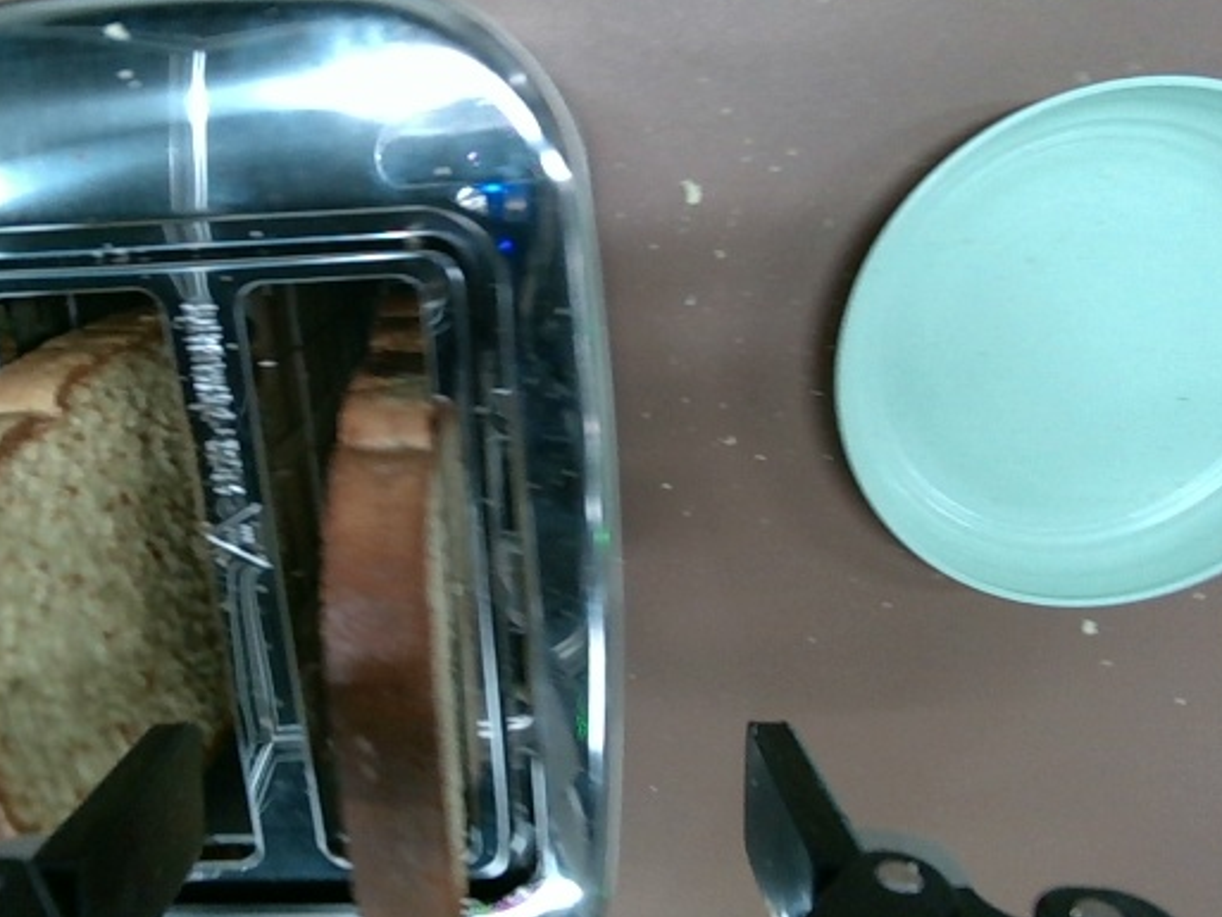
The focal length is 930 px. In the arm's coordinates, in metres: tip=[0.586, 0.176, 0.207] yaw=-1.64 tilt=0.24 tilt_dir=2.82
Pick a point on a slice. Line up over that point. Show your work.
Slice: pixel (36, 603)
Going straight down, the gripper lands at: (495, 632)
Gap right in the picture ≈ -0.082 m
Gap up in the picture ≈ 0.023 m
Picture right, in the arm's axes = (cos(yaw), sin(yaw)) = (cos(-1.64), sin(-1.64)) = (-0.069, -0.998)
Picture up, in the arm's axes = (-sin(yaw), cos(yaw)) = (0.998, -0.069)
Move = gap right · picture right + gap up · picture up = -0.082 · (-0.069, -0.998) + 0.023 · (0.998, -0.069) = (0.029, 0.080) m
New position = tip + move = (0.586, 0.176) + (0.029, 0.080) = (0.615, 0.256) m
Distance to move = √(0.029² + 0.080²) = 0.085 m
Lined up before moving (within 0.02 m)? 0.085 ≥ 0.02, so no
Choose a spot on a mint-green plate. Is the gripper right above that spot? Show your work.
Mint-green plate: pixel (1063, 341)
Going straight down, the gripper lands at: (495, 632)
Gap right in the picture ≈ 0.200 m
Gap up in the picture ≈ 0.016 m
Picture right, in the arm's axes = (cos(yaw), sin(yaw)) = (cos(-1.64), sin(-1.64)) = (-0.069, -0.998)
Picture up, in the arm's axes = (-sin(yaw), cos(yaw)) = (0.998, -0.069)
Move = gap right · picture right + gap up · picture up = 0.200 · (-0.069, -0.998) + 0.016 · (0.998, -0.069) = (0.002, -0.201) m
New position = tip + move = (0.586, 0.176) + (0.002, -0.201) = (0.588, -0.025) m
Distance to move = √(0.002² + (-0.201)²) = 0.201 m
Lined up (within 0.02 m)? 0.201 ≥ 0.02, so no
